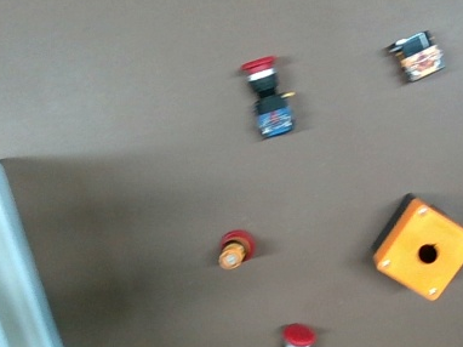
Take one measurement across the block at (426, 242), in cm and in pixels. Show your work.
Actual size ≈ 8.1 cm
Endpoints: (400, 283), (444, 216)
Size in pixels = √((444 − 400)² + (283 − 216)²) = 80 px
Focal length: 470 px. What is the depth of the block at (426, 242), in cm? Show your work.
Depth = focal length × actual size / size in pixels = 470 × 8.1 / 80 = 47.6 cm
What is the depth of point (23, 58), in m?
0.50
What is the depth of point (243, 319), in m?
0.56
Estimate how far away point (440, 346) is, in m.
0.56
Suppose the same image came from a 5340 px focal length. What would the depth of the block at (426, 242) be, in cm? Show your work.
Depth = focal length × actual size / size in pixels = 5340 × 8.1 / 80 = 540.7 cm
